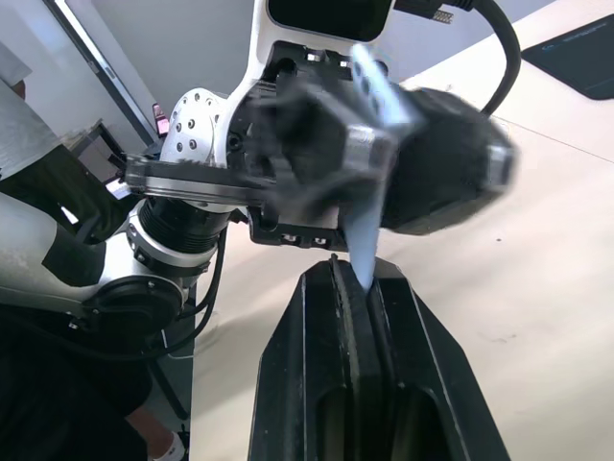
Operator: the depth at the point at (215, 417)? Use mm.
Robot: 272 mm
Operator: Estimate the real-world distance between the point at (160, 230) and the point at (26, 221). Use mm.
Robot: 88 mm
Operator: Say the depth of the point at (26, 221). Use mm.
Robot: 243 mm
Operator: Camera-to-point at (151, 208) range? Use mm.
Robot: 246 mm
